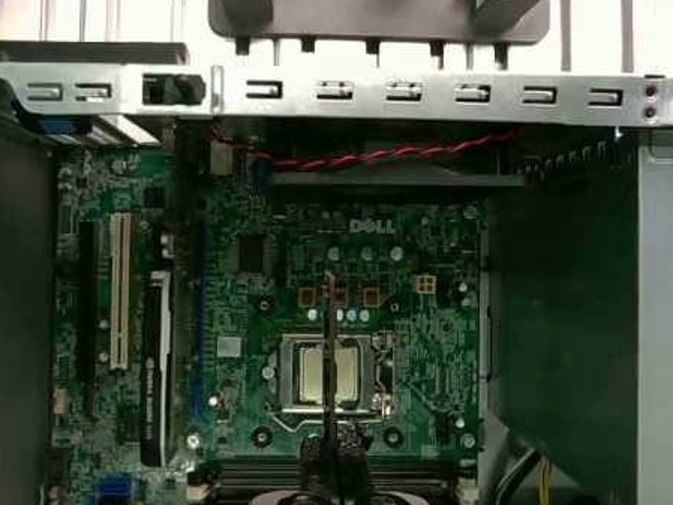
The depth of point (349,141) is eight inches.
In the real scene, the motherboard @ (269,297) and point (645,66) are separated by eleven inches, point to point.
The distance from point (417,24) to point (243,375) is nine inches.
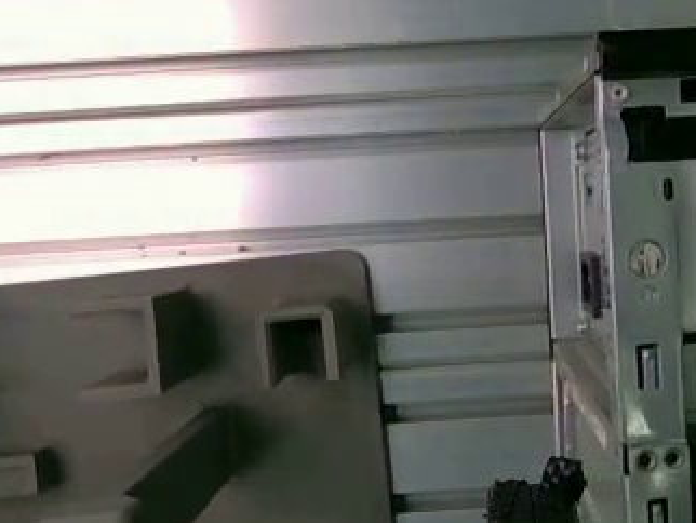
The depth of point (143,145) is fifteen inches.
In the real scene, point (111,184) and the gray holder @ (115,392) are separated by four inches, point to point.
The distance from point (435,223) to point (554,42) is four inches.
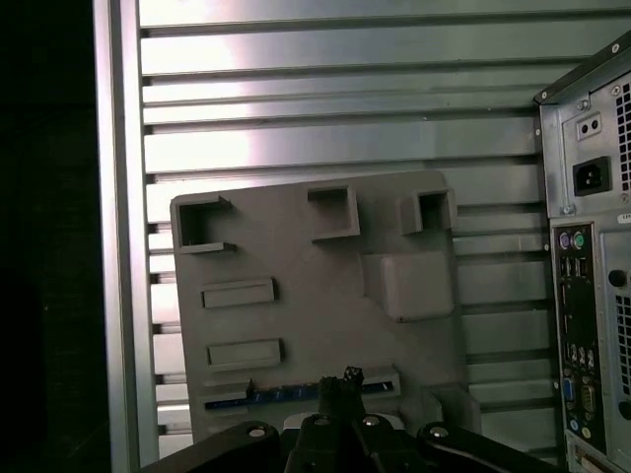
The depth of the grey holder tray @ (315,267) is twelve inches.
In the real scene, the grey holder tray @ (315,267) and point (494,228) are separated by six inches, point to point.
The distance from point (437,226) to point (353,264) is three inches.
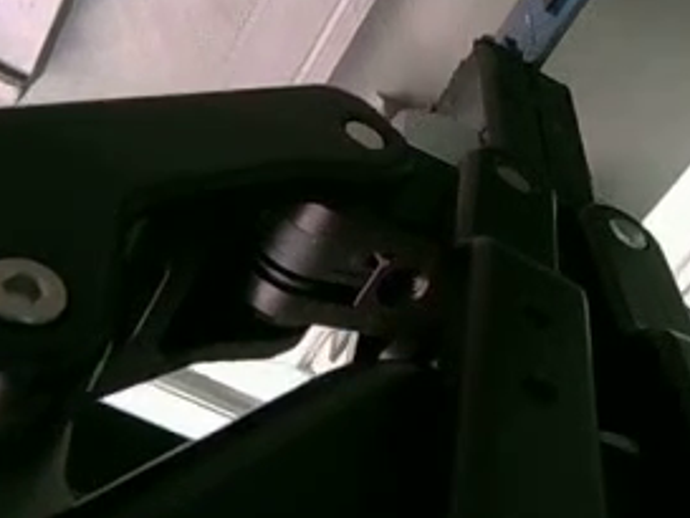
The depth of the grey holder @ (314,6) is seven inches.
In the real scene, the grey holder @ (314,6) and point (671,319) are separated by four inches, point to point.
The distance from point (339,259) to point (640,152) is four inches.
